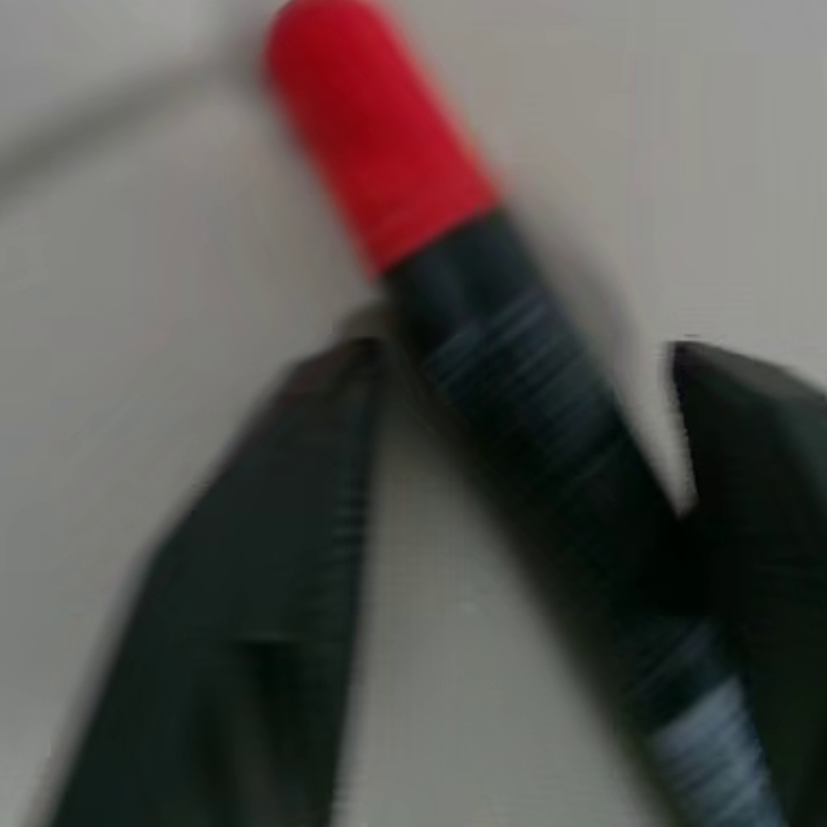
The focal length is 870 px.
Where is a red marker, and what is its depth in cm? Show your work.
Location: (375, 135)
Endpoints: (474, 448), (601, 374)
Span in the image = sqrt((601 - 474)^2 + (448 - 374)^2) = 147 px
Physical span: about 1.6 cm
Distance from the camera = focal length * physical span / span in the image = 870 * 1.6 / 147 = 9.5 cm
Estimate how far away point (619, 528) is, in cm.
9.1
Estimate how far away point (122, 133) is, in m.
0.094
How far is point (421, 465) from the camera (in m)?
0.091
